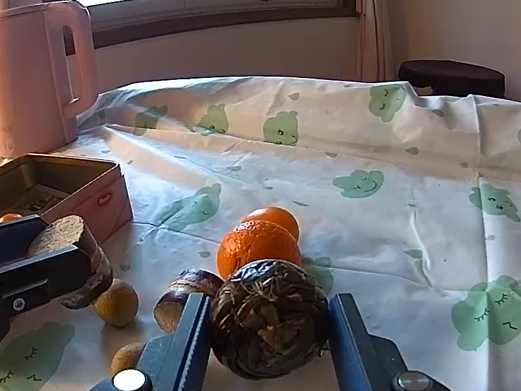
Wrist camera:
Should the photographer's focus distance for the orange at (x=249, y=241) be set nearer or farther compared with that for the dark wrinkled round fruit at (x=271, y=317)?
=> farther
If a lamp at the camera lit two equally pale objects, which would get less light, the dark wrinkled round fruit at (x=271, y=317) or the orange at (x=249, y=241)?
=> the orange
